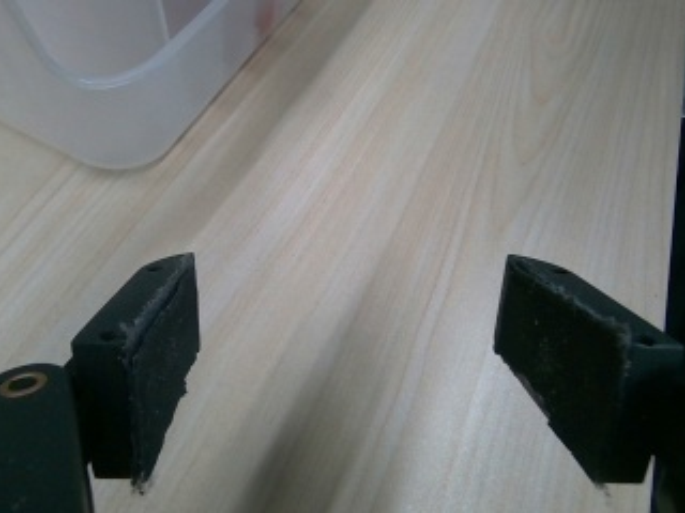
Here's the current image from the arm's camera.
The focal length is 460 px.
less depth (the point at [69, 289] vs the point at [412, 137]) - the point at [69, 289]
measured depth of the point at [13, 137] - 6 inches
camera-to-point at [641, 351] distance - 3 inches
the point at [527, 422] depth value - 6 inches
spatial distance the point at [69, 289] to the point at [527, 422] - 6 inches
